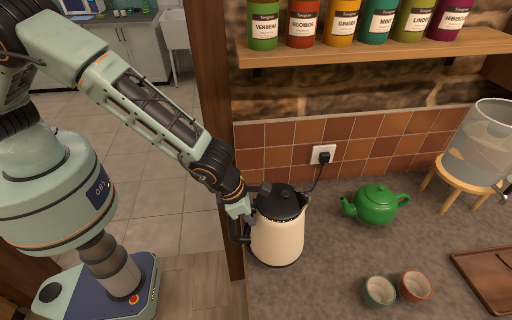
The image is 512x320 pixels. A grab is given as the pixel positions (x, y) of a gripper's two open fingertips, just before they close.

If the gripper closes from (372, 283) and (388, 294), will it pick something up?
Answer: No

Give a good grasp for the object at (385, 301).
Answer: [[360, 283], [390, 311]]

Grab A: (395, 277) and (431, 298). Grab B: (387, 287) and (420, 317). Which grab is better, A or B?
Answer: A

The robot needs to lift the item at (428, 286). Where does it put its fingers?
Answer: [[397, 274], [429, 304]]

